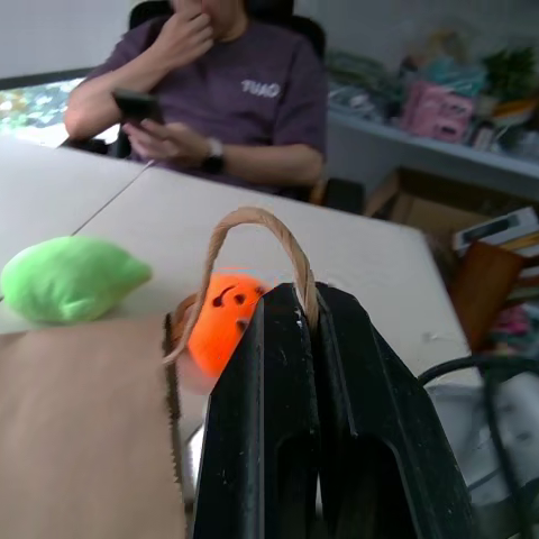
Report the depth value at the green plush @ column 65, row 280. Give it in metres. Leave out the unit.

0.305

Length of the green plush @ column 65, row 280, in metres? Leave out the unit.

0.100

